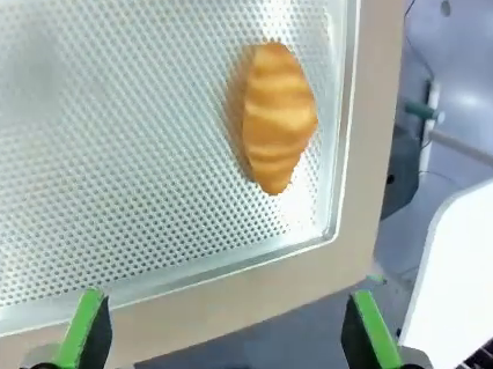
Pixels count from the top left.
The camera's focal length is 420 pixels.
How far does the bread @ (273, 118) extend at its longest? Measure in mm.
135
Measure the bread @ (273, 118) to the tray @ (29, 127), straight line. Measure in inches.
7.7
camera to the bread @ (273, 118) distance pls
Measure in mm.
342
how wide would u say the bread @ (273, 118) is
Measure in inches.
2.5
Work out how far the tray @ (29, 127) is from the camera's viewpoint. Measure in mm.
299
